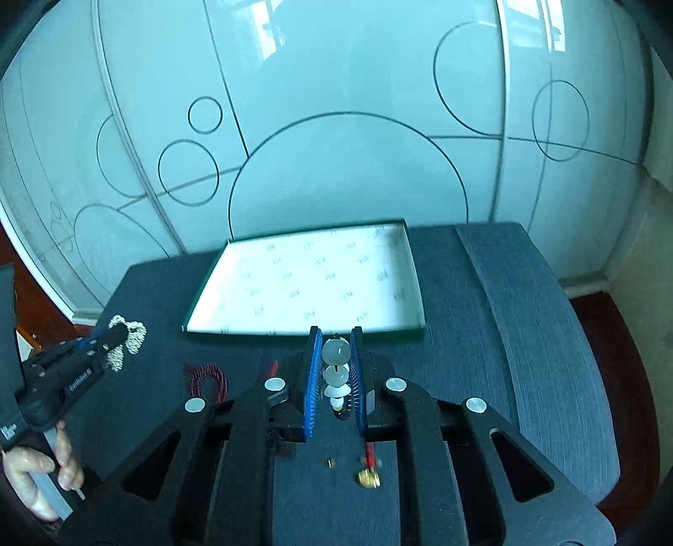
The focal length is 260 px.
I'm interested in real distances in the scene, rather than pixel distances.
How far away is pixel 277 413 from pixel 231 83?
45.2 cm

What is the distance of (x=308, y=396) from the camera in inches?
2.95

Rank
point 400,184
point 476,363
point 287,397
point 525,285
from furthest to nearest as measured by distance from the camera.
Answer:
point 400,184, point 525,285, point 476,363, point 287,397

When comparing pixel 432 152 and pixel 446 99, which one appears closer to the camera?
pixel 446 99

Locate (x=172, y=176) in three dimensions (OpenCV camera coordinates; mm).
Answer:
(-338, -197, 428)

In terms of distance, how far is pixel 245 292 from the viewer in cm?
40.2

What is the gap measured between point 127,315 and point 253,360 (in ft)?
1.17

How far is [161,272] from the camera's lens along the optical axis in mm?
500

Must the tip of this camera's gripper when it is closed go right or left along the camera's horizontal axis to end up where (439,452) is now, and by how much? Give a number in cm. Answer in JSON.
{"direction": "right", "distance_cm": 2.4}

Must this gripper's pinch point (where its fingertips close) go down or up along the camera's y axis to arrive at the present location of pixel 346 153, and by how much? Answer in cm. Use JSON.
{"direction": "up", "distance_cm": 23.5}

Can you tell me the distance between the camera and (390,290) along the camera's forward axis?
35.6 cm

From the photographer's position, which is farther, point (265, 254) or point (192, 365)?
point (265, 254)

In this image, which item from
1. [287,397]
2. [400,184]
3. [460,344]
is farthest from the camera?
[400,184]

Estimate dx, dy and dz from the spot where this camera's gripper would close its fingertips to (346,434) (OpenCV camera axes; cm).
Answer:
(0.9, 13.1, 9.9)

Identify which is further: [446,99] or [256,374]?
[446,99]

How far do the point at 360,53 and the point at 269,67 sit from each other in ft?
0.46

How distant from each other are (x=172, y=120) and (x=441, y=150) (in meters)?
0.49

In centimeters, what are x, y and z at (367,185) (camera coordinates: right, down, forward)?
(5.6, -15.4, 44.4)

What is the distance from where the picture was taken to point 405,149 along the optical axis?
0.39 m

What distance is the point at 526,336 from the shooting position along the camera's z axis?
0.26 m

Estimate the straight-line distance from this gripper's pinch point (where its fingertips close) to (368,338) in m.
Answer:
0.17

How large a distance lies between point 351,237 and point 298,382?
1.233 ft

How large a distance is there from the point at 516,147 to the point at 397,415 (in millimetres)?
535

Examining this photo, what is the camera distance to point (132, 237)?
0.54m

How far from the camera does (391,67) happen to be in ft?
0.96

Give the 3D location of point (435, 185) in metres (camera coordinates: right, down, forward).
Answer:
(0.181, -0.160, 0.433)

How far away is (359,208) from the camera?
478mm
